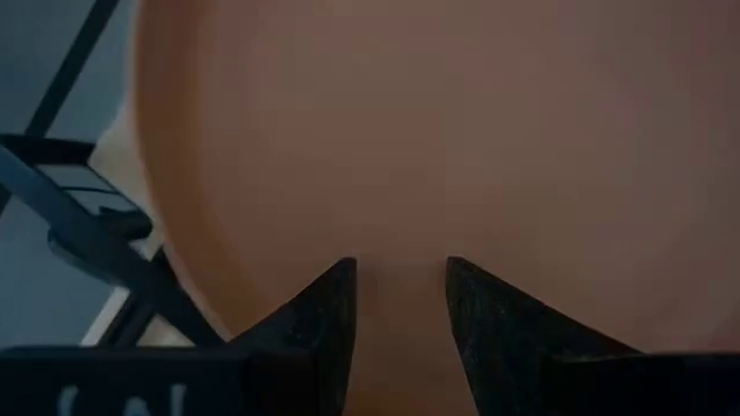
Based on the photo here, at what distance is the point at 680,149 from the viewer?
11.5 centimetres

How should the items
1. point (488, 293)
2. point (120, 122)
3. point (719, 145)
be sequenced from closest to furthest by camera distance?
point (488, 293)
point (719, 145)
point (120, 122)

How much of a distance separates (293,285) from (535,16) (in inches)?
4.57

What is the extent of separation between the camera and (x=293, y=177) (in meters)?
0.129

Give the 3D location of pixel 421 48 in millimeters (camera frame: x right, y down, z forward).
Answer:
(17, -51, 122)

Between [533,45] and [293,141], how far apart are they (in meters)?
0.082

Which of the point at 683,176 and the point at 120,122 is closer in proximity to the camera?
the point at 683,176

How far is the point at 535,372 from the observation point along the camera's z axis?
0.061 m

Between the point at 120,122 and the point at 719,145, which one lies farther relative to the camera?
the point at 120,122

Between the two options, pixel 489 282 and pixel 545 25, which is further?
pixel 545 25

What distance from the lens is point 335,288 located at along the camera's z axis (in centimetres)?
8.4

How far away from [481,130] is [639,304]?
0.244ft

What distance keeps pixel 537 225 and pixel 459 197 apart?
0.088 ft

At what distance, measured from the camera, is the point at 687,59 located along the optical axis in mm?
111

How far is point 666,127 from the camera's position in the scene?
11.5cm

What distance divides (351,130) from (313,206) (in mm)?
28

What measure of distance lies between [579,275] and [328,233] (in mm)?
84

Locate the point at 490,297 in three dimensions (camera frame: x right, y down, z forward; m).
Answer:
(0.025, 0.019, 0.079)

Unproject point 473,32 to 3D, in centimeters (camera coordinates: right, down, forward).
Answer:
(3.3, -5.6, 12.0)

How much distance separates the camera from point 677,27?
11.1cm

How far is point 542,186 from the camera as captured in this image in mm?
121

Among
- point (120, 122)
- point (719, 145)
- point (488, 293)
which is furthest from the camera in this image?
point (120, 122)

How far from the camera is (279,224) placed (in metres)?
0.130
